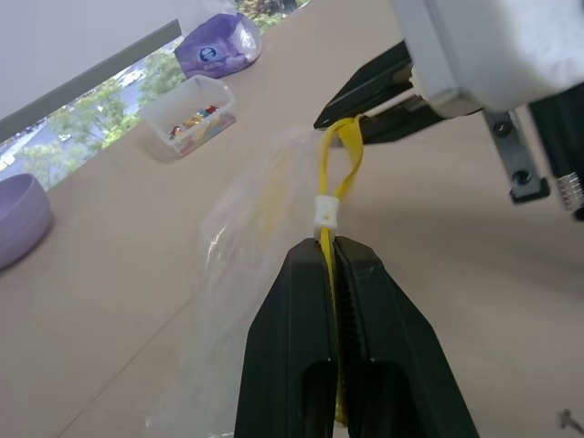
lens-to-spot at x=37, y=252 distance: 37.3 cm
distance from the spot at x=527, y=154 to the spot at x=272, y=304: 11.1 cm
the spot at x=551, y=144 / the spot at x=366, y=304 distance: 9.7 cm
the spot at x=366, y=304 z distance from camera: 6.6 cm
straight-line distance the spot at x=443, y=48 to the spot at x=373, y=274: 5.3 cm
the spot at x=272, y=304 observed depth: 7.1 cm
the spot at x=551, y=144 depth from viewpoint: 11.8 cm
